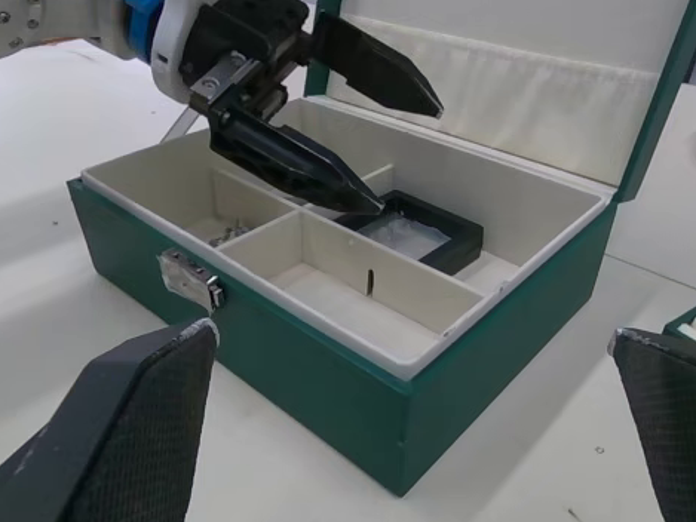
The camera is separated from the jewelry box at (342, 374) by 21 cm.
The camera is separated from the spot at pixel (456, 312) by 28 cm.
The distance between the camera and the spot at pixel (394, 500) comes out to 21 cm.
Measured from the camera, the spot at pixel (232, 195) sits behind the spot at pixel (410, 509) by 15 cm.
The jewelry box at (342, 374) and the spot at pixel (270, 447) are 5 cm apart.
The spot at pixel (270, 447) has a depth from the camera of 23 cm.
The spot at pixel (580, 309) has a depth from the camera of 30 cm.
